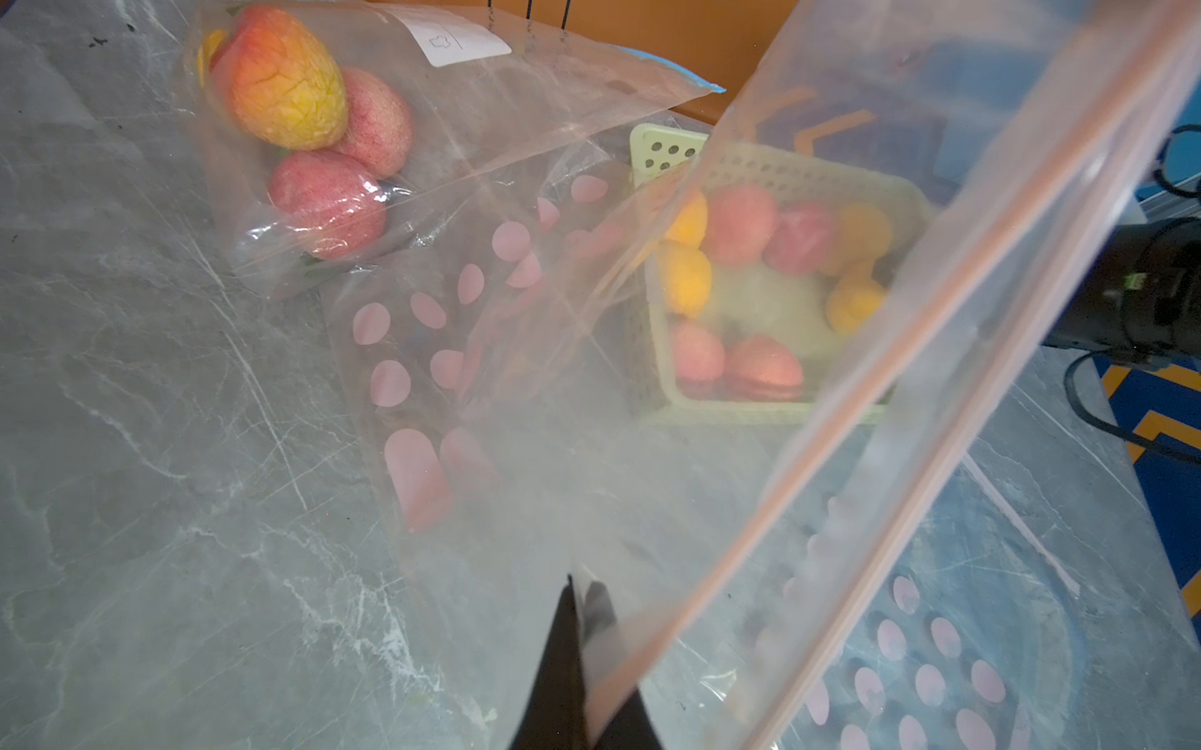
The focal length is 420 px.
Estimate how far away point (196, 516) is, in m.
0.234
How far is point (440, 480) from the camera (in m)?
0.276
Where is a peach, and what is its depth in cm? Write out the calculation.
Location: (323, 189)
Edge pixels: (292, 226), (366, 171)
Apparent size = √((366 − 292)² + (226 − 171)²) = 92 px
Actual size ≈ 5.6 cm
Distance = focal length × actual size / apparent size = 420 × 5.6 / 92 = 25.6 cm
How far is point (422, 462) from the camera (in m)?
0.276
